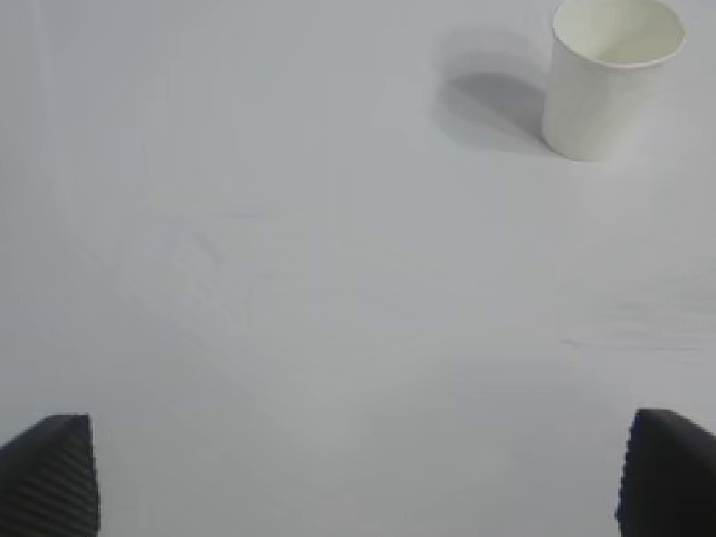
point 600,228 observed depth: 47.3 cm.
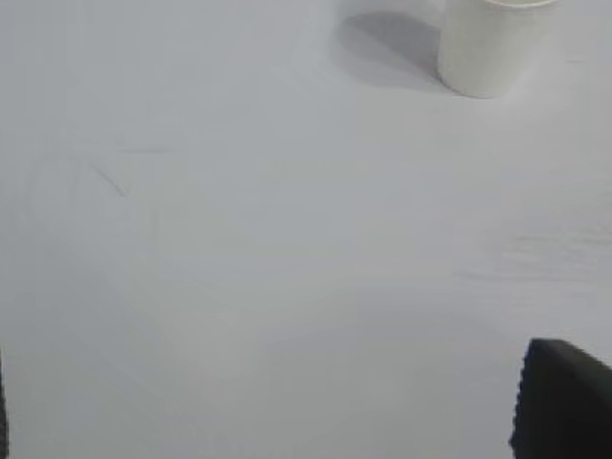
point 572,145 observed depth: 49.2 cm.
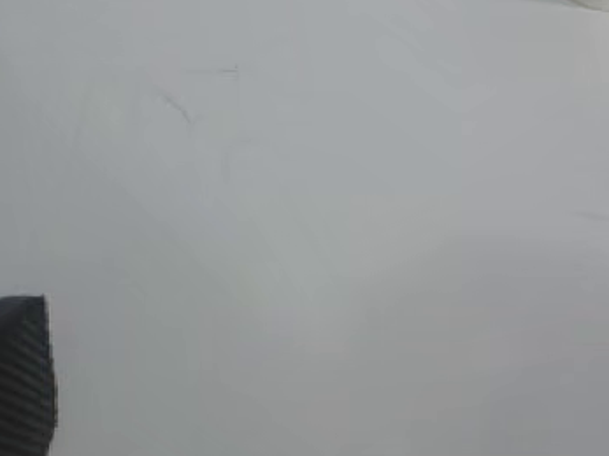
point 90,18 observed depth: 49.5 cm.
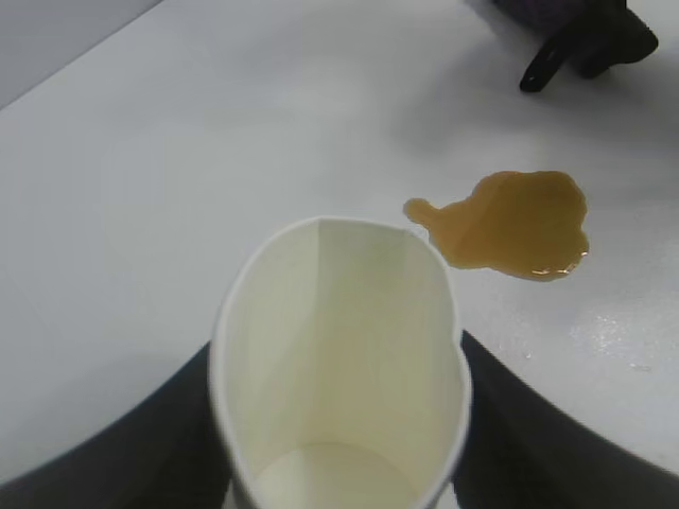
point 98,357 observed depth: 20.4 cm.
